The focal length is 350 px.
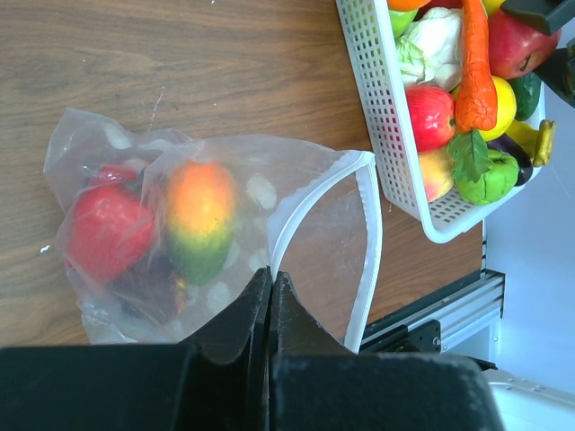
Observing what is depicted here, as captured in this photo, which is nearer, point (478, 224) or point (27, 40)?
point (27, 40)

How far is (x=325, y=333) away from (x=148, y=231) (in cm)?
20.2

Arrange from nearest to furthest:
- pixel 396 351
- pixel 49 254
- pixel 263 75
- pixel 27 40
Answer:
pixel 27 40 → pixel 49 254 → pixel 263 75 → pixel 396 351

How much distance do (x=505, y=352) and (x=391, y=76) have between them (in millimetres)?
670

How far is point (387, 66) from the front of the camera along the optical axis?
352 millimetres

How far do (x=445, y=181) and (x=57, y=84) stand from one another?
1.382 feet

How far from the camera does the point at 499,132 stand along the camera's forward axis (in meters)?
0.409

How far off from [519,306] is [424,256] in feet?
0.901

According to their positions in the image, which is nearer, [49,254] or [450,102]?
[49,254]

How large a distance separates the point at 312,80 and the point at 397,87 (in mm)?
111

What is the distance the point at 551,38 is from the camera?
1.172 ft

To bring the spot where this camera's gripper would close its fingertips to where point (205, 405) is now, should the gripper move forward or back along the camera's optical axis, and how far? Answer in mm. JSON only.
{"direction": "back", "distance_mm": 106}

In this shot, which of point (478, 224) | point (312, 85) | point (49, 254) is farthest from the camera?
point (478, 224)

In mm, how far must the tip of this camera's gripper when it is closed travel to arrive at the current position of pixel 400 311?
469

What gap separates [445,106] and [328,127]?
5.27 inches

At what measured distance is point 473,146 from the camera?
14.54 inches

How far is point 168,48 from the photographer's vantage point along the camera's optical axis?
1.077ft

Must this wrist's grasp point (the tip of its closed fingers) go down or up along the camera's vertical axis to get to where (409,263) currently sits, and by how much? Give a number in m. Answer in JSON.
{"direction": "down", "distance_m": 0.047}

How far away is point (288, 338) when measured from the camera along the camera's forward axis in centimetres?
7.8

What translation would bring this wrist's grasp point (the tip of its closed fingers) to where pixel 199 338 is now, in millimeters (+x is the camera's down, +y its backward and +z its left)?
(2, 71, 12)

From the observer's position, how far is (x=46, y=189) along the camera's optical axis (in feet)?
0.981

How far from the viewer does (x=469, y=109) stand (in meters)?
0.360

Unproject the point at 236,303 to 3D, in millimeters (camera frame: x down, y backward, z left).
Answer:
(25, -102, 17)

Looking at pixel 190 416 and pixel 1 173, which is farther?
pixel 1 173

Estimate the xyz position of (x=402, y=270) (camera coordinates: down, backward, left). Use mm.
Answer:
(82, -547, -172)

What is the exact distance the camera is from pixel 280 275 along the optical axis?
0.132 metres

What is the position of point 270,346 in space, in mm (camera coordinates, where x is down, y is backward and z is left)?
(28, -76, 5)
